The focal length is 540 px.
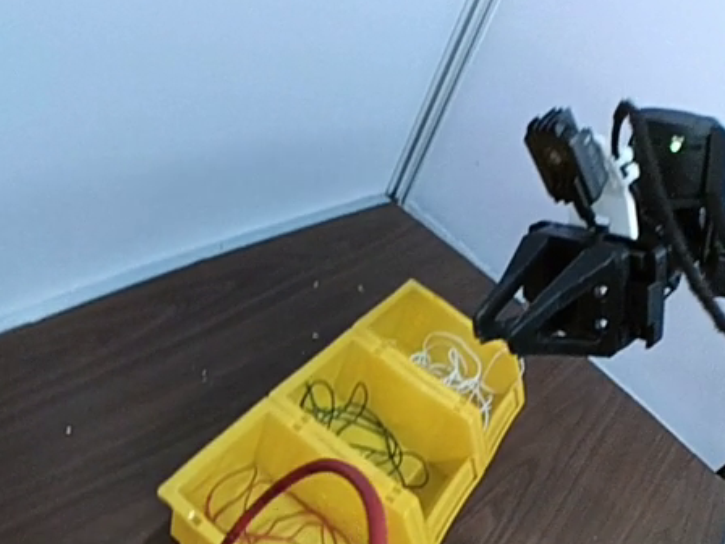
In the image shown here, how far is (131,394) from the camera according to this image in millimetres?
456

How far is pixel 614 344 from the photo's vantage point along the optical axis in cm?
29.7

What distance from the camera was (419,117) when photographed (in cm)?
84.7

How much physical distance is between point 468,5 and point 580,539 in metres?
0.72

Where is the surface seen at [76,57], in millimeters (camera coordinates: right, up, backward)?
(-239, 184, -394)

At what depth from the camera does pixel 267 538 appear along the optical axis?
15.32 inches

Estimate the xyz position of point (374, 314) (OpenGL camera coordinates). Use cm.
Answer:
(1.2, -4.1, -52.4)

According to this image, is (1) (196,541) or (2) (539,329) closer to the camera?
(2) (539,329)

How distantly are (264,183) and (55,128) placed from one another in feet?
0.99

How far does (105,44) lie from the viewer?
407 millimetres

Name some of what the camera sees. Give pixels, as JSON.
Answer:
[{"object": "black cable", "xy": [363, 415]}, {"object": "red cable", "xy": [371, 512]}, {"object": "white cable", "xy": [462, 368]}]

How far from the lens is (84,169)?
0.47 m

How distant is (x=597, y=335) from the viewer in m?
0.30

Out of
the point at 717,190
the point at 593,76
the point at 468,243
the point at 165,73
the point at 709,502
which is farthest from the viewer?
the point at 468,243

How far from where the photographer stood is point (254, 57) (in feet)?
1.77

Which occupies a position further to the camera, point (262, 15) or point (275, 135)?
point (275, 135)

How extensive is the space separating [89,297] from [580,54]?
27.07 inches

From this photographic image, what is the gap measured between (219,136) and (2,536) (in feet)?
1.46
